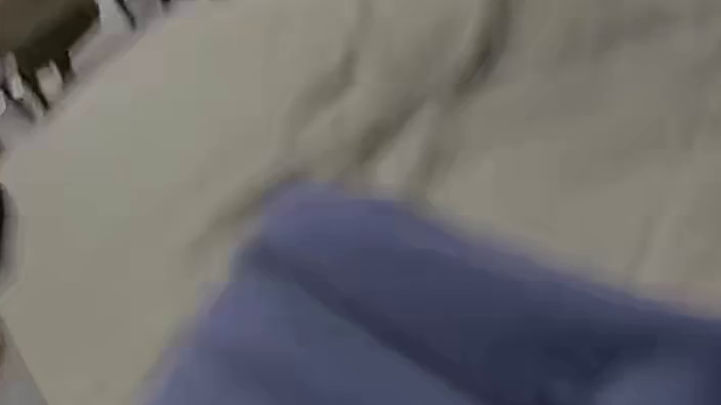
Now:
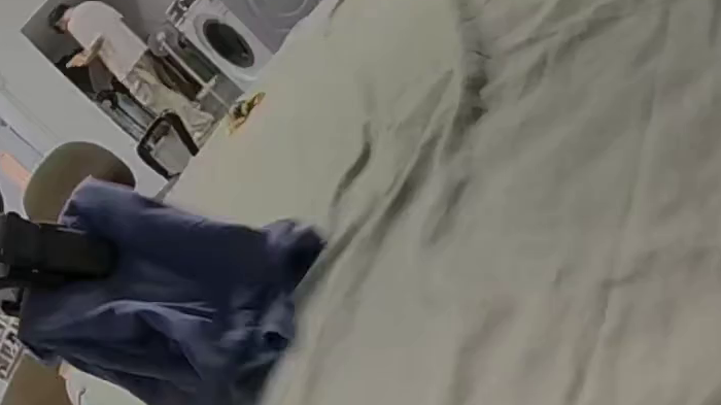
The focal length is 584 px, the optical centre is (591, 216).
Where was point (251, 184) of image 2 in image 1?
[213, 69]
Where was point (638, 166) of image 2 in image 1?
[666, 205]
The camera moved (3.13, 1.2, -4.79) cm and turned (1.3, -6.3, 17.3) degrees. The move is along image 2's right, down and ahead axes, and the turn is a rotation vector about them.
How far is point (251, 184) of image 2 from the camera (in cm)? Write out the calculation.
In image 1: (213, 69)
Lens distortion: too large to triangulate
Depth ≈ 62.1 cm
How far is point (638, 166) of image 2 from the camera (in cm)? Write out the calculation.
In image 1: (666, 205)
Lens distortion: small
Corrected for the turn = (666, 205) rotated by (-1.3, 6.3, -17.3) degrees = (727, 186)
Parallax in x = 727 - 638 = 89 px
Pixels from centre = 727 - 591 = 136 px
Depth = (focal length · move right - pixels from centre · move ahead) / parallax = (584 · 3.13 - 136 · (-4.79)) / 89 = (1827.92 - (-651.44)) / 89 = 2479.36 / 89 = 27.9 cm
